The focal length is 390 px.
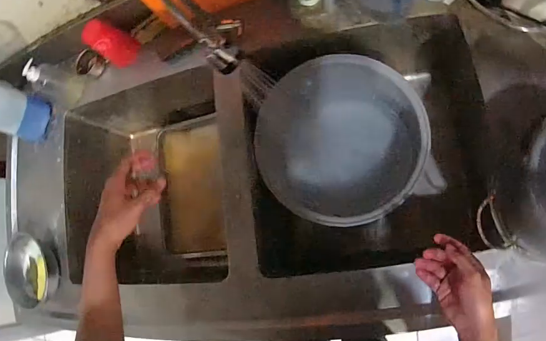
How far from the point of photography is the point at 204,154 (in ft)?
3.554

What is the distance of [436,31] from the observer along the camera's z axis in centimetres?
76.8

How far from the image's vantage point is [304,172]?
2.742 feet

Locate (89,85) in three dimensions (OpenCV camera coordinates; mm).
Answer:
(-482, -224, 912)

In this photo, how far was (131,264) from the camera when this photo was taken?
1125 millimetres

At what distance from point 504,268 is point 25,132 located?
1223 millimetres

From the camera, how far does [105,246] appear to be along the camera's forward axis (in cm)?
45.0

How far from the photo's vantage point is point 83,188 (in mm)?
956

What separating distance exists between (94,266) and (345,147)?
1.812ft

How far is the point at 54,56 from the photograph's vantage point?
865 millimetres

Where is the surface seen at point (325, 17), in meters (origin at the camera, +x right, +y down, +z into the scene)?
(0.100, -0.289, 0.684)

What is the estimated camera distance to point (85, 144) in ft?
3.209

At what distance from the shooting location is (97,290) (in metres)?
0.428

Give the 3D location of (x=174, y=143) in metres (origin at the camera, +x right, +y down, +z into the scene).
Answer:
(-0.289, -0.080, 1.111)
